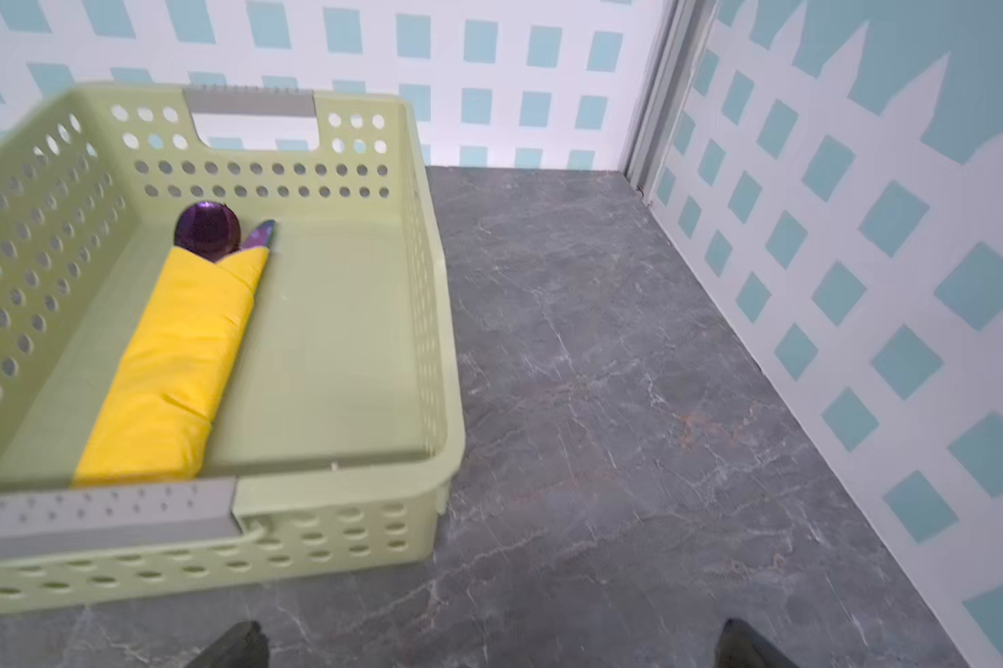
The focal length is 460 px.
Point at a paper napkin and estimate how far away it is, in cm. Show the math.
Position in the image: (169, 369)
Edges: (127, 349), (224, 388)
Size in the image = √((224 − 127)² + (388 − 349)²) = 105 px
Real size ≈ 5.6 cm
Depth = focal length × real size ÷ size in the image = 460 × 5.6 ÷ 105 = 24.5 cm
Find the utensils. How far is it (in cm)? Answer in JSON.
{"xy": [206, 229], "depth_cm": 29.8}
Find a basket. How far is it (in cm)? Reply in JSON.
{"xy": [343, 524], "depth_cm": 16.1}
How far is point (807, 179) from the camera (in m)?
0.318
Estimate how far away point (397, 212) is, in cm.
36.5
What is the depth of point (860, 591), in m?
0.213
